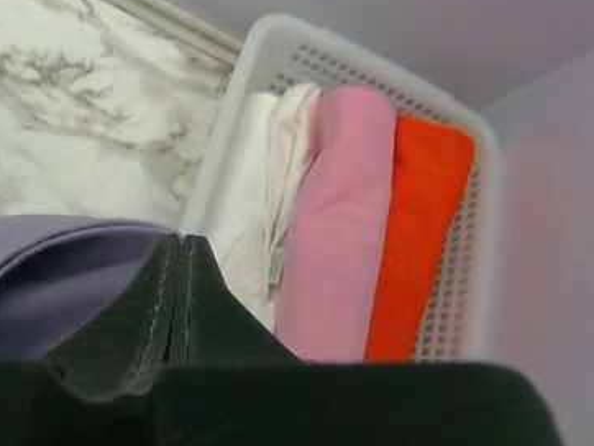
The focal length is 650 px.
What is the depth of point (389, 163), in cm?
55.3
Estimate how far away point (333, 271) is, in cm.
49.5
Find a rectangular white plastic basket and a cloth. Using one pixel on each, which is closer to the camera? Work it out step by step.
Rectangular white plastic basket: pixel (287, 51), depth: about 57.9 cm
Cloth: pixel (333, 243), depth: about 50.5 cm
Depths: 50.5 < 57.9
Closer: cloth
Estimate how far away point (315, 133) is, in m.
0.56
